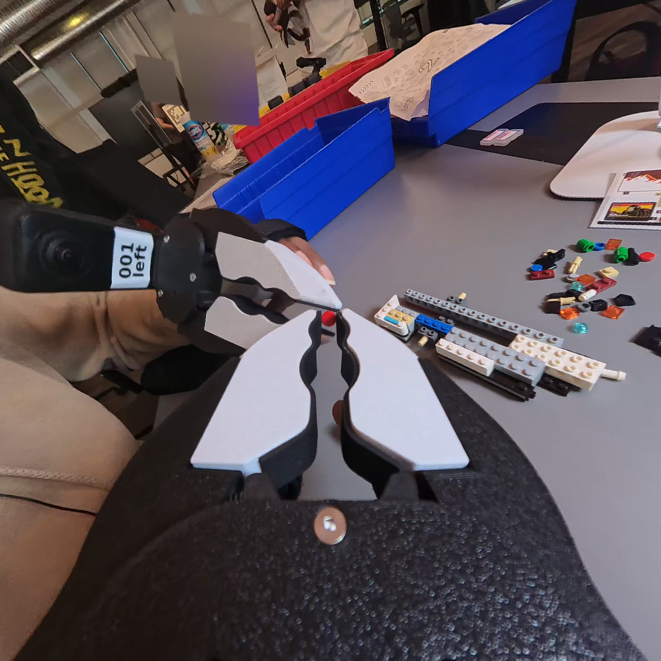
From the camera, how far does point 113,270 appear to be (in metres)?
0.176

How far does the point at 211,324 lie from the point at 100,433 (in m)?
0.197

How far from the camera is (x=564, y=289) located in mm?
221

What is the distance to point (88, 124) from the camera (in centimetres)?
466.2

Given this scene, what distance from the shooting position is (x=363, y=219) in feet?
1.415

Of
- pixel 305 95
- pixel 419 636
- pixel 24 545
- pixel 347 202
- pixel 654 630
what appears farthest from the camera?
pixel 305 95

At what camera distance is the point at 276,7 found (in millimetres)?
1148

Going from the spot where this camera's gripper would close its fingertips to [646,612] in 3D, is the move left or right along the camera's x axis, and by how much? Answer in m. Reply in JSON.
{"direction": "right", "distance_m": 0.131}

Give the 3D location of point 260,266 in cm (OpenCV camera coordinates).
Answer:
(-4.0, -3.6, 15.8)

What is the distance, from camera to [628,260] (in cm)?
21.3

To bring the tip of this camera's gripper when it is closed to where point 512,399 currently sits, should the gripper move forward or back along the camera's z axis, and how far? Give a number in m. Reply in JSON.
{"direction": "forward", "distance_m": 0.042}

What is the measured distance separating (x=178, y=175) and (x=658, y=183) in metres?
5.274

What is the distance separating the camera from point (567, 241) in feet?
0.820

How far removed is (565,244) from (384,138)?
35.0 centimetres

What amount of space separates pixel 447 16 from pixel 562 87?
325.6 cm

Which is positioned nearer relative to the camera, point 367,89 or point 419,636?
point 419,636

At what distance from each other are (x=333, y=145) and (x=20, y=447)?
0.480m

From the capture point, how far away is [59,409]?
10.19 inches

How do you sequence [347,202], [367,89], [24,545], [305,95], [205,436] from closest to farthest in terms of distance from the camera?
[205,436]
[24,545]
[347,202]
[367,89]
[305,95]

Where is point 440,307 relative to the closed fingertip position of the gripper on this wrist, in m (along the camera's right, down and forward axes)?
(0.097, -0.012, 0.101)

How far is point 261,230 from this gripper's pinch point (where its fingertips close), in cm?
7.9

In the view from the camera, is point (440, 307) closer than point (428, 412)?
No

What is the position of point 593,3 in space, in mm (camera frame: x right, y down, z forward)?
(1168, -1452, 1230)

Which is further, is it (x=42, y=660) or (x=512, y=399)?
(x=512, y=399)

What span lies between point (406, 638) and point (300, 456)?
39 millimetres

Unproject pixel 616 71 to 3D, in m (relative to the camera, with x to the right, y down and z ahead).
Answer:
(1.441, -1.305, 1.399)

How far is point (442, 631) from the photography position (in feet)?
0.126
